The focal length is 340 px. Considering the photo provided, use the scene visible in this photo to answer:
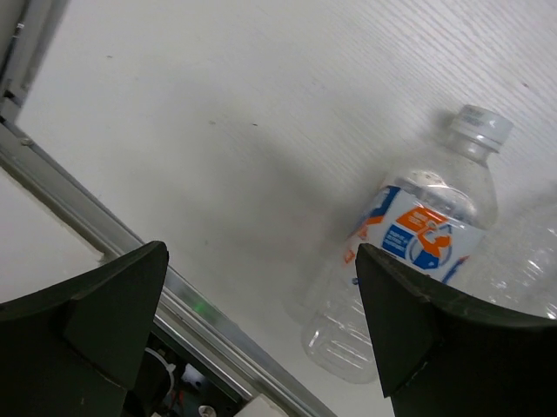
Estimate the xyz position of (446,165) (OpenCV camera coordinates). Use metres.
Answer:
(0.099, -0.026, 0.192)

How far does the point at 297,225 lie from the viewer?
280 mm

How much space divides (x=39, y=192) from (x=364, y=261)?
1.167 feet

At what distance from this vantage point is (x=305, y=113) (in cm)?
25.4

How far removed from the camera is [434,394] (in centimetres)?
7.8

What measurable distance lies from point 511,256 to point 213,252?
23.4 centimetres

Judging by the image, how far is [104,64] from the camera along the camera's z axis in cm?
28.3

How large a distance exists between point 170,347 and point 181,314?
0.115 feet

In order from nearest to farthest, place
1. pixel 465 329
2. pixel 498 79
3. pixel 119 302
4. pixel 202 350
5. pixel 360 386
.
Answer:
pixel 465 329 < pixel 119 302 < pixel 498 79 < pixel 360 386 < pixel 202 350

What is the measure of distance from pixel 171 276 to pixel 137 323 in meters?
0.215

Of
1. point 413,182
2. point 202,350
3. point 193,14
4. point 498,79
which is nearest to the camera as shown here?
point 413,182

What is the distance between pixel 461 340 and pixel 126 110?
297 millimetres

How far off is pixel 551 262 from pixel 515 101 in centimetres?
11.7

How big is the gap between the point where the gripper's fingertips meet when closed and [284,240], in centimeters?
13.8

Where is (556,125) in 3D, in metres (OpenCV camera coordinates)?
(0.183, -0.055, 0.217)

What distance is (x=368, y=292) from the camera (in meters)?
0.129

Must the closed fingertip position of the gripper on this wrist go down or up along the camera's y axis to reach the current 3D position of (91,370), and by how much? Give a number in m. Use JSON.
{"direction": "down", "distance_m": 0.026}

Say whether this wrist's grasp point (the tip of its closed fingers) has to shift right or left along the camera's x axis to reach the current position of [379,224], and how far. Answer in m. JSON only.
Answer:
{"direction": "right", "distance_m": 0.070}

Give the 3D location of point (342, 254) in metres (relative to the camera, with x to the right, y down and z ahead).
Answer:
(0.048, 0.029, 0.232)

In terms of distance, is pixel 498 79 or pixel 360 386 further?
pixel 360 386

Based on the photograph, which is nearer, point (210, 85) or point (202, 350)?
point (210, 85)

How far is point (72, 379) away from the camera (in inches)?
3.27

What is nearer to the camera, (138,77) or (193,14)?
(193,14)

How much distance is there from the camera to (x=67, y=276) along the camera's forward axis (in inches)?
13.98

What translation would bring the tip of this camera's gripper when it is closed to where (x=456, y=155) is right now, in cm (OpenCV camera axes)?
(11.1, -4.9, 4.5)

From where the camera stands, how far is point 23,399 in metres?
0.070

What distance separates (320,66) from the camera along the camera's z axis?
24.3 centimetres
